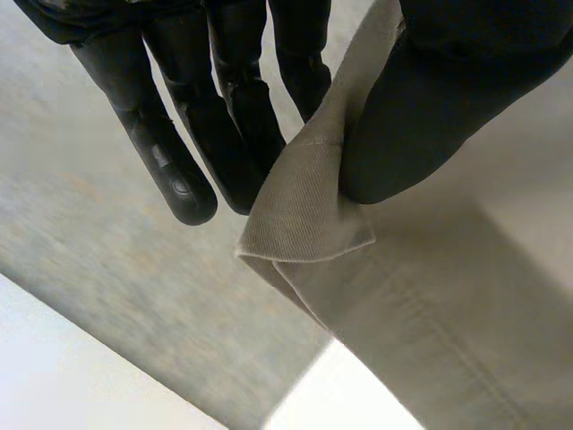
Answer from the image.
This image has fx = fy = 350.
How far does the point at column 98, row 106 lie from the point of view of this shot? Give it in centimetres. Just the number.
65.1
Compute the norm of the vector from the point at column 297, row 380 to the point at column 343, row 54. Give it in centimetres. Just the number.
69.9
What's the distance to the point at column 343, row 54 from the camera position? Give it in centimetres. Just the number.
71.9
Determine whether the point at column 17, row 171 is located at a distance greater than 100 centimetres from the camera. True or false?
false
